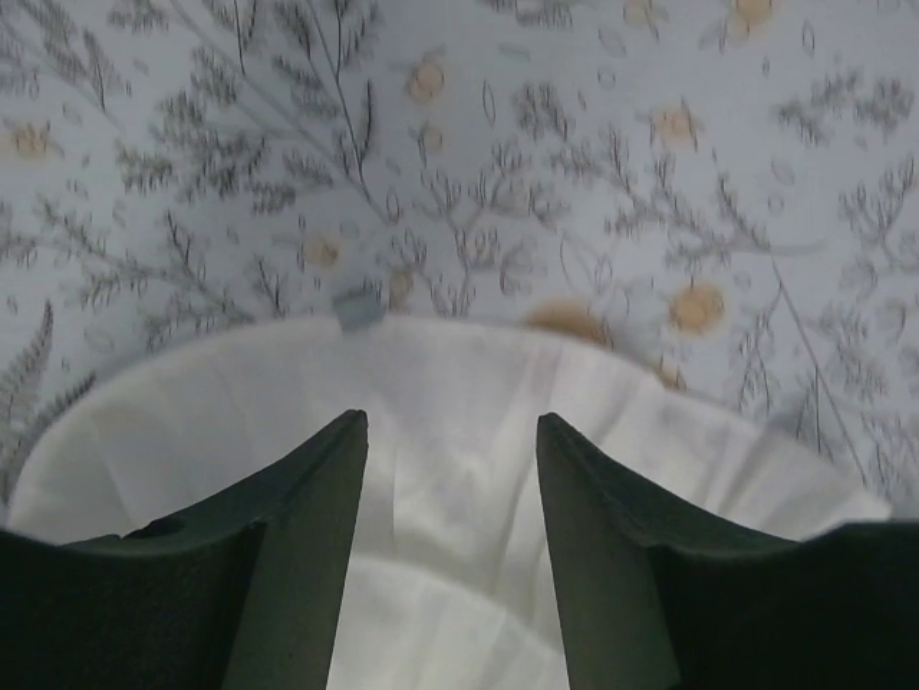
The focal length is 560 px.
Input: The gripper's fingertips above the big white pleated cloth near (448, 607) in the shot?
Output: Yes.
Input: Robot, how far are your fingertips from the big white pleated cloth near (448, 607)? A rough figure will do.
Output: Estimated at 0.08 m.
